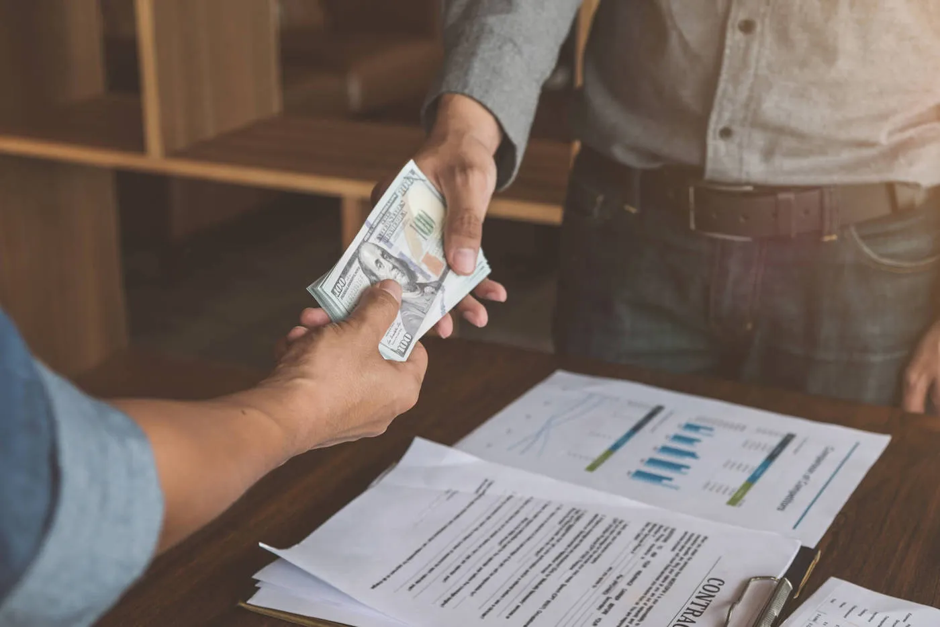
Operator: Is the white paper document at (683,451) out past 2.4 feet from the camera?
Robot: yep
Operator: Is the surface at (464,145) out past 9 feet from the camera?
Robot: nope
Operator: Is the surface at (758,367) out past 2 feet from the camera?
Robot: yep
Operator: Is the surface at (810,475) out past 6 feet from the camera?
Robot: nope
Operator: Is the surface at (829,243) out past 10 feet from the camera?
Robot: nope
Operator: I'd like to know the distance between the surface at (464,145) and the white paper document at (683,451). [feet]
Robot: around 1.0 feet
